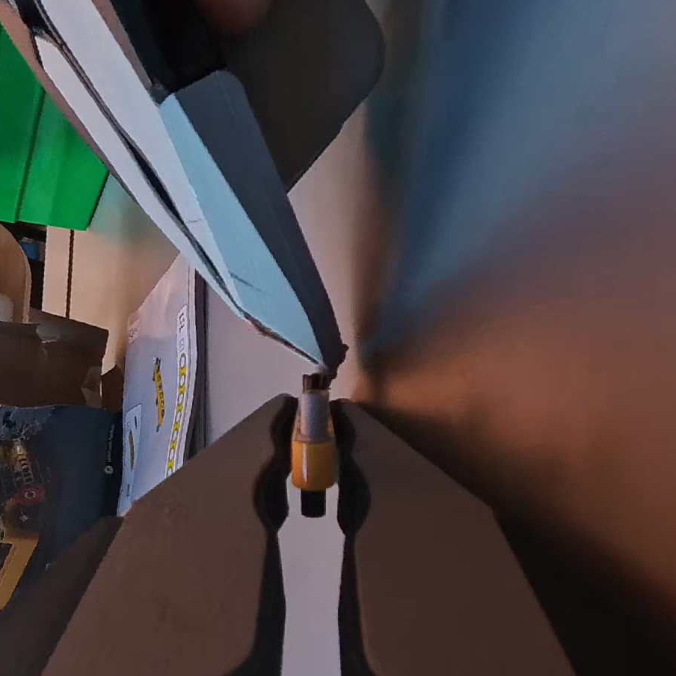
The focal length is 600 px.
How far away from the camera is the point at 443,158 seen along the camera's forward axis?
0.143 metres

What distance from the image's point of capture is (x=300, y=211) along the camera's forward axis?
195mm

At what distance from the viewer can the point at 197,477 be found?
0.099 meters

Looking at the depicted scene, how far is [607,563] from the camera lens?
0.293ft

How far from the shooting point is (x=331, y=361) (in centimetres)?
14.3

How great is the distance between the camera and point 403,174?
0.155m

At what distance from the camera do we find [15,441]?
0.280 m

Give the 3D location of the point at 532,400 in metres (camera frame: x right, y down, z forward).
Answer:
(0.034, 0.013, 0.108)

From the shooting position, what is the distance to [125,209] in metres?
0.393

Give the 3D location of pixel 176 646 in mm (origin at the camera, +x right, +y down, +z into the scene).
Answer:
(-20, 38, 67)

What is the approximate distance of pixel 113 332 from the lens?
38.1 cm

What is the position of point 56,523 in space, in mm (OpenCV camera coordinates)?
(-141, 95, 280)
